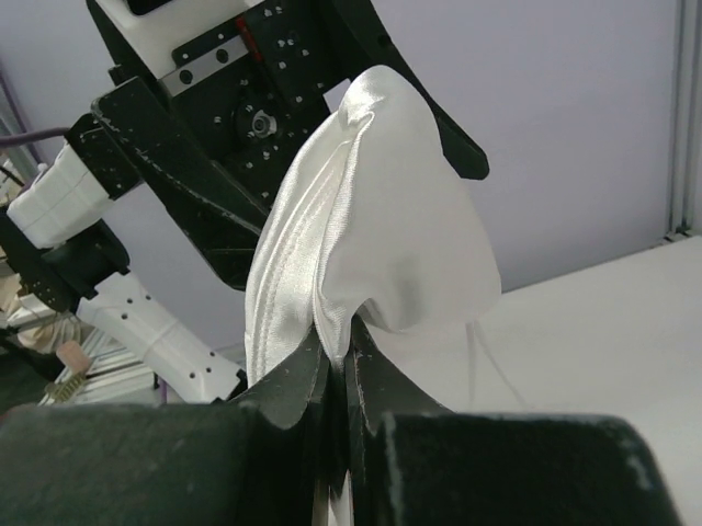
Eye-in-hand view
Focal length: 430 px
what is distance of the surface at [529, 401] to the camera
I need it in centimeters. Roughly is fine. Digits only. 55
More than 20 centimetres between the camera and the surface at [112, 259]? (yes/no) Yes
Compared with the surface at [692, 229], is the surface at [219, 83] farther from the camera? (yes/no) No
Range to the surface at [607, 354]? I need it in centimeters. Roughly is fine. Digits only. 57
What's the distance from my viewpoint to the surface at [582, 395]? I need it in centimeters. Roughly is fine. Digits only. 53
